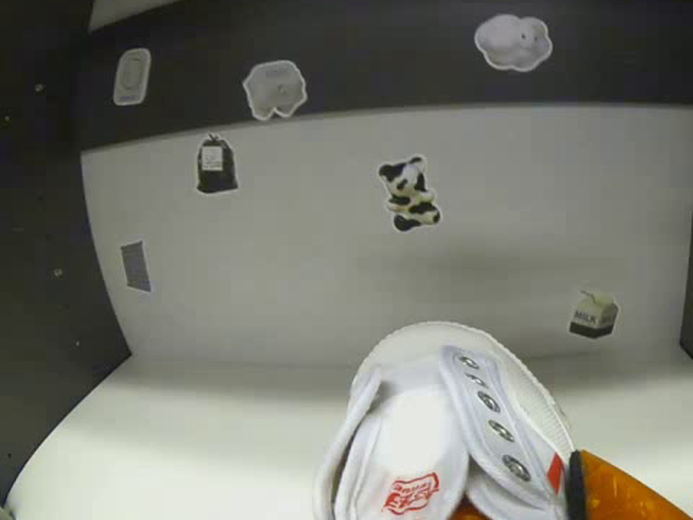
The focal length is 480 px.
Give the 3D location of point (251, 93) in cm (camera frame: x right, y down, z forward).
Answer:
(-7.7, -12.5, 30.5)

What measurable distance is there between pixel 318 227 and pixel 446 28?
0.568ft

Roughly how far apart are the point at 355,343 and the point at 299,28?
25.9 cm

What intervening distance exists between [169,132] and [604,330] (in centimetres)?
37.7

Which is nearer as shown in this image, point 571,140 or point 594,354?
point 571,140

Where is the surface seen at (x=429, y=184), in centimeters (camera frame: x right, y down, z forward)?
(5.4, -5.6, 29.7)

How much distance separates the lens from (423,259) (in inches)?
12.45

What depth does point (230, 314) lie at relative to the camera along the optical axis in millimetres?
373

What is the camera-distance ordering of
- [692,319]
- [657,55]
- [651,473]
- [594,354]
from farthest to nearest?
[594,354] → [692,319] → [657,55] → [651,473]

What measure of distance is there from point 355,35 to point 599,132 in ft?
0.59

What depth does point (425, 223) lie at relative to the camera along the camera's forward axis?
0.31 meters

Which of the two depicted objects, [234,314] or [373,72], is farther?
[234,314]

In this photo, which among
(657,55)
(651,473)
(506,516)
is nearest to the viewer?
(506,516)

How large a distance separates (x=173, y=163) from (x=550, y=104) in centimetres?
28.0

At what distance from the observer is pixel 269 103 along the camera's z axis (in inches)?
11.98

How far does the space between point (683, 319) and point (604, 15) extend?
0.27m

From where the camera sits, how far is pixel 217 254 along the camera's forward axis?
1.167ft

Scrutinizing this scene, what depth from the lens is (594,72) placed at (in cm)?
24.2

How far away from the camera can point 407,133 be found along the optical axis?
288 mm

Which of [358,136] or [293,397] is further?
[293,397]

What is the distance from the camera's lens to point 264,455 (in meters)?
0.28

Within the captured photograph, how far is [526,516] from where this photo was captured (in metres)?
0.09

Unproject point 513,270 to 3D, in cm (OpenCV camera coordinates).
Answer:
(11.5, 0.9, 30.3)
